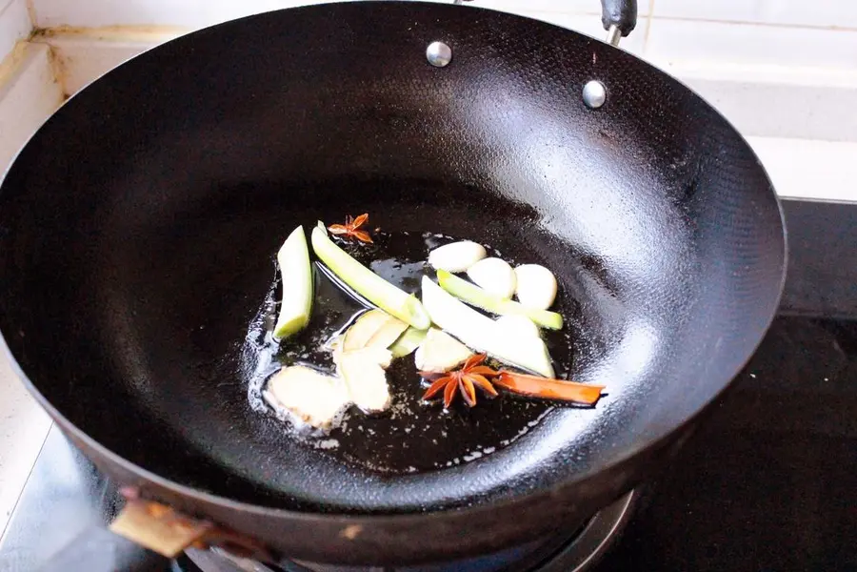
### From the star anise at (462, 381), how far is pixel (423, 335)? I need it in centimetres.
3.8

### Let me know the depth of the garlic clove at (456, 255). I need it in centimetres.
52.2

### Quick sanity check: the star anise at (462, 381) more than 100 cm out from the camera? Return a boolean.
false

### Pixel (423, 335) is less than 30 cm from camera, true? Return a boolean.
false

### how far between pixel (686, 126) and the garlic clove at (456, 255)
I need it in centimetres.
10.5

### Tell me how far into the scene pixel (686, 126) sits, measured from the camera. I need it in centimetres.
49.6

